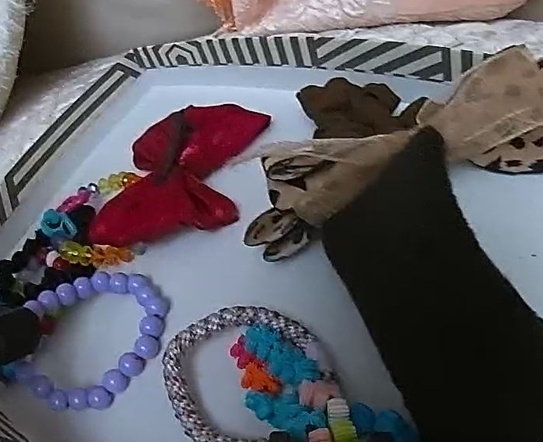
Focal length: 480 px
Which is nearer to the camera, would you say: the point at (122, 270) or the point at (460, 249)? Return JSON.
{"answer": "point at (460, 249)"}

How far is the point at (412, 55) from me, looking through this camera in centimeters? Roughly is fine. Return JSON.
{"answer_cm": 21}

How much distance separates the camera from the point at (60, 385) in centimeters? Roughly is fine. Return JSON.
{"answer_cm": 19}

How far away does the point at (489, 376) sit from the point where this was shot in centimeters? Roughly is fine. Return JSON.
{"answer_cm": 11}

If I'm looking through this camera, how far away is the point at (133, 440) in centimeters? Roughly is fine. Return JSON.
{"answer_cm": 16}

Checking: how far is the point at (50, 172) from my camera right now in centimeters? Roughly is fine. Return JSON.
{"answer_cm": 29}

